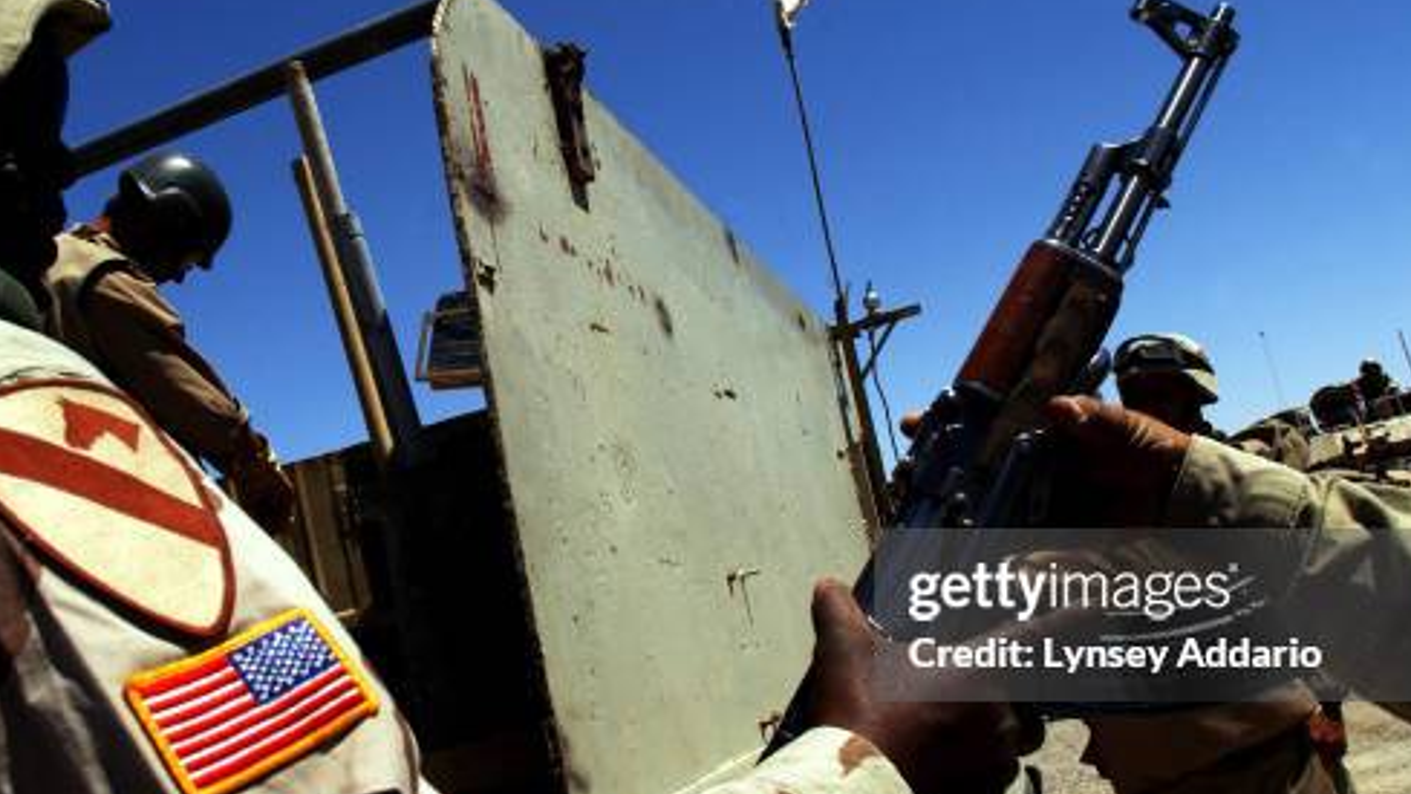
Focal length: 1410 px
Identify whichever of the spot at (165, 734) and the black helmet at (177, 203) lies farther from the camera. black helmet at (177, 203)
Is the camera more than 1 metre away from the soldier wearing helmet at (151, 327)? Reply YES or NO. YES
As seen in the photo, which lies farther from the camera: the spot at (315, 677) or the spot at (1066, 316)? spot at (1066, 316)
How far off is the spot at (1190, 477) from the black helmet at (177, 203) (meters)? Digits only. 2.14
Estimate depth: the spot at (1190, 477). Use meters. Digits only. 2.55
